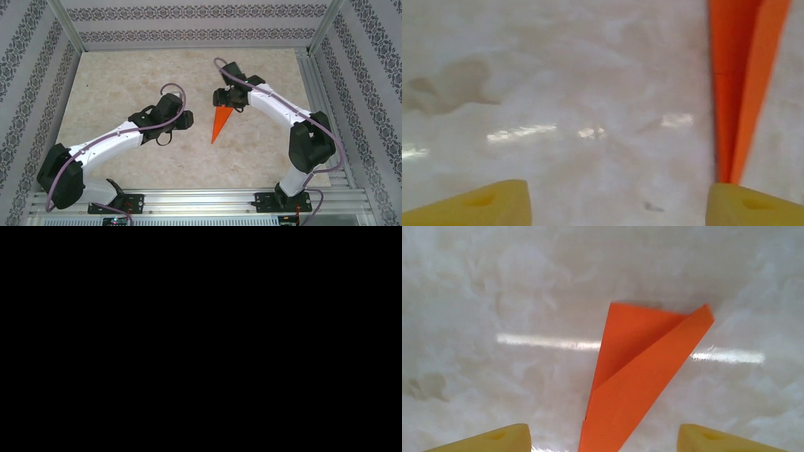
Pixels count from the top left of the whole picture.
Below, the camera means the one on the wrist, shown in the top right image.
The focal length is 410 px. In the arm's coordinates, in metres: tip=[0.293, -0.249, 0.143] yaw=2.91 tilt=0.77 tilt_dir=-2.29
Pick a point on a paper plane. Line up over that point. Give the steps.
Paper plane: at (745, 40)
Going straight down, the gripper lands at: (512, 165)
Error right in the image ≈ 0.151 m
Error up in the image ≈ 0.081 m
Image right, in the arm's axes = (cos(yaw), sin(yaw)) = (cos(2.91), sin(2.91)) = (-0.973, 0.230)
Image up, in the arm's axes = (-sin(yaw), cos(yaw)) = (-0.230, -0.973)
Move = error right · image right + error up · image up = 0.151 · (-0.973, 0.230) + 0.081 · (-0.230, -0.973) = (-0.166, -0.044) m
New position = tip + move = (0.293, -0.249) + (-0.166, -0.044) = (0.127, -0.293) m
Length of the move = √((-0.166)² + (-0.044)²) = 0.172 m
Lined up to begin with (within 0.02 m)? 0.172 ≥ 0.02, so no
